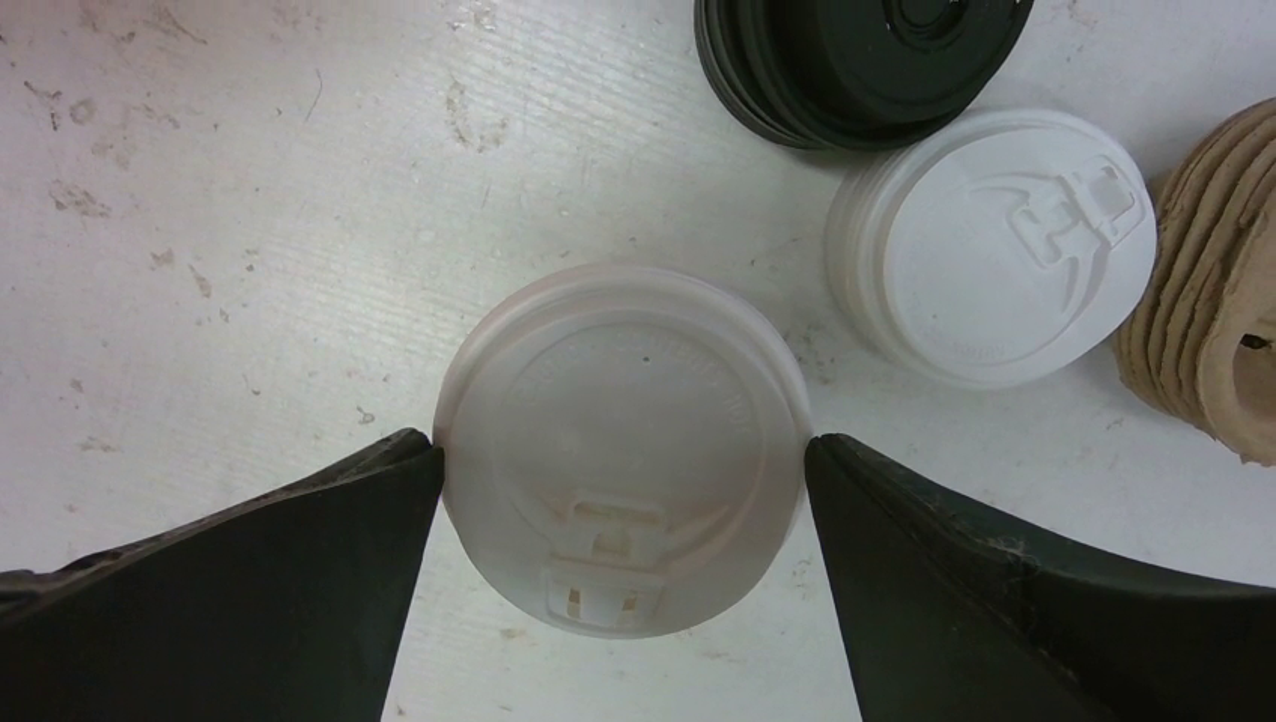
Is the white lid located at [622, 417]'s width bigger than 17 cm? Yes or no? -> no
How far off is the white lid located at [622, 417] from whoever took this picture? Answer in cm. -> 14.1 cm
